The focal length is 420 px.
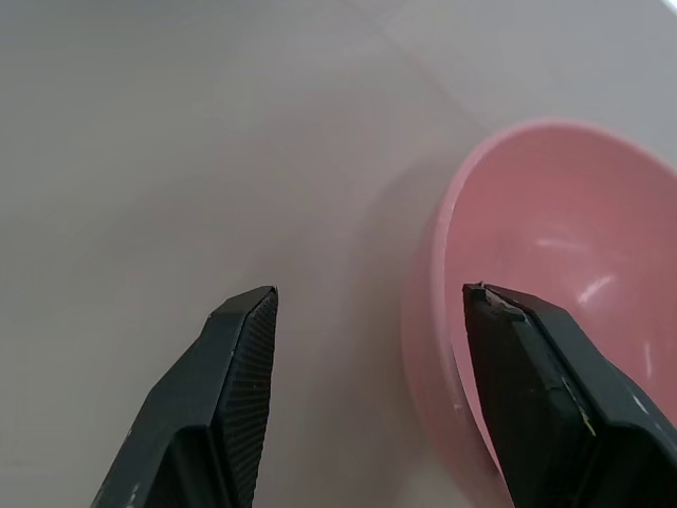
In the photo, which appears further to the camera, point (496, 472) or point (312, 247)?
point (312, 247)

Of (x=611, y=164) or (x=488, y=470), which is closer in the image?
(x=488, y=470)

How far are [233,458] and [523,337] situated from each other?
5.1 cm

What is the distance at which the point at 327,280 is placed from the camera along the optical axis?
0.155 metres

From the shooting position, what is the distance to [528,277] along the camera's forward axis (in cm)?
16.9

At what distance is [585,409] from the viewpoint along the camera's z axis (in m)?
0.059

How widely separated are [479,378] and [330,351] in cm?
5.9

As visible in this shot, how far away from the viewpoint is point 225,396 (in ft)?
0.207

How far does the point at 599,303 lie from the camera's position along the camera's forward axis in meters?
0.173

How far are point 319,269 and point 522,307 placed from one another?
8.8 cm

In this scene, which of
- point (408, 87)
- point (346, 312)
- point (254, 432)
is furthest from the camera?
point (408, 87)

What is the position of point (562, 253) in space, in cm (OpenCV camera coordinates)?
(9.6, 0.0, 17.3)

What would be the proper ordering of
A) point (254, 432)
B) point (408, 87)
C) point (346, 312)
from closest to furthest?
point (254, 432), point (346, 312), point (408, 87)

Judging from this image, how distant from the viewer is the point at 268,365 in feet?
0.291

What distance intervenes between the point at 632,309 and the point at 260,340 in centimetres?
16.3

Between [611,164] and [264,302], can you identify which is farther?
[611,164]

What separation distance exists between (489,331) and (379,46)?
196 mm

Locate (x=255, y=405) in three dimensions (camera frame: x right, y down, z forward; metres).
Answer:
(-0.014, 0.028, 0.076)

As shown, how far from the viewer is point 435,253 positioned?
0.106 metres

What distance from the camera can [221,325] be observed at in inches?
2.96

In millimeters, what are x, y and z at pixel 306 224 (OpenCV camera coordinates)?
(-10, -11, 164)

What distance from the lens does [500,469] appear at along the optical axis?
8.3cm

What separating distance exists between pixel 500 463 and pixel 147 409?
0.063 m
